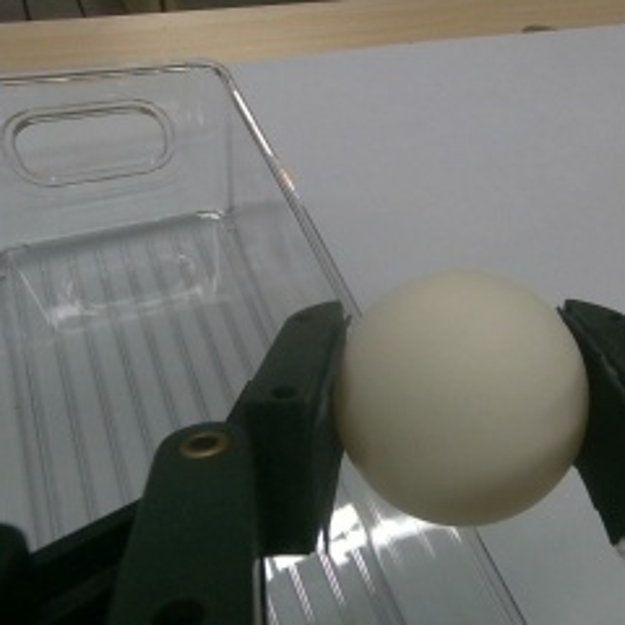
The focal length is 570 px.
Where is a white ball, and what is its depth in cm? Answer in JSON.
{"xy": [462, 397], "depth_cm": 6.7}
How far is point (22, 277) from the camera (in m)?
0.220
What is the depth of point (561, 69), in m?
0.398
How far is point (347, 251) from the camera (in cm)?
26.1
